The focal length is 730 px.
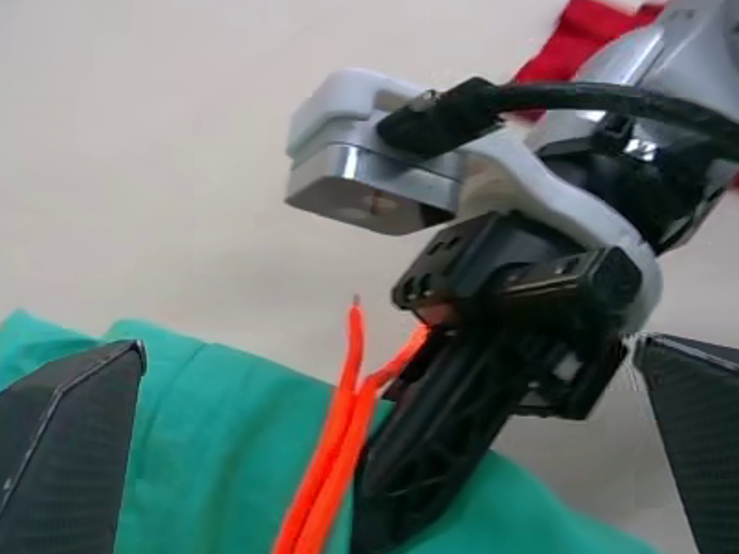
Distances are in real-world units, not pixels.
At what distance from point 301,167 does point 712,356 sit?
0.132 m

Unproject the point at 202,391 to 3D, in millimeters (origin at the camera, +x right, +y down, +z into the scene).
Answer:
(-48, 33, 203)

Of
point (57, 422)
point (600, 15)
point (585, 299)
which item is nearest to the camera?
point (57, 422)

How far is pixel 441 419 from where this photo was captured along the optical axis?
7.61 inches

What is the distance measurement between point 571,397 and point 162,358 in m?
0.118

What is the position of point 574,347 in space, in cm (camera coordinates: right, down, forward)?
(5.4, 1.9, 19.7)

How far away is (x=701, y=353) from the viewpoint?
90 mm

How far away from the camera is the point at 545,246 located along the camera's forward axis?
7.96 inches

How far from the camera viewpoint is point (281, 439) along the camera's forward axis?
0.648 feet

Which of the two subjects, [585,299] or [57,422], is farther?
[585,299]

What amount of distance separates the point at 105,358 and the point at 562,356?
0.454 ft

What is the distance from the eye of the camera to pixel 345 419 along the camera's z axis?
195mm

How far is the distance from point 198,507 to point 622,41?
195mm

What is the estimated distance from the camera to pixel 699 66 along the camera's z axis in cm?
22.6

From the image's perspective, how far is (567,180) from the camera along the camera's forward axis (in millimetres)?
219

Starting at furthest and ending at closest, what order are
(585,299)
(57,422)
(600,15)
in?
(600,15) > (585,299) > (57,422)

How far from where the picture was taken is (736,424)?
8.2 centimetres

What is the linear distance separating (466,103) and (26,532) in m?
0.136

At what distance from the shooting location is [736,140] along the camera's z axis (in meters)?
0.184

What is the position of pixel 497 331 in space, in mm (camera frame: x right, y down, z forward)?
(34, 15, 199)

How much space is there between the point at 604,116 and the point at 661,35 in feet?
0.124

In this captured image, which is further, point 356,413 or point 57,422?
point 356,413
